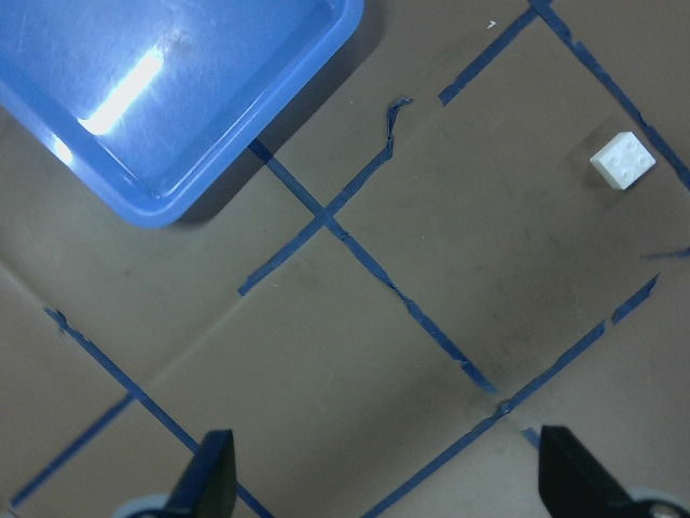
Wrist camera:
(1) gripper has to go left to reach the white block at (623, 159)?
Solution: No.
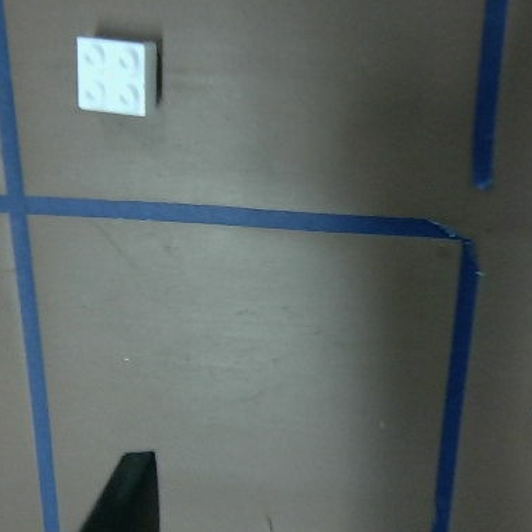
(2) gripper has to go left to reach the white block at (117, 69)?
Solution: Yes.
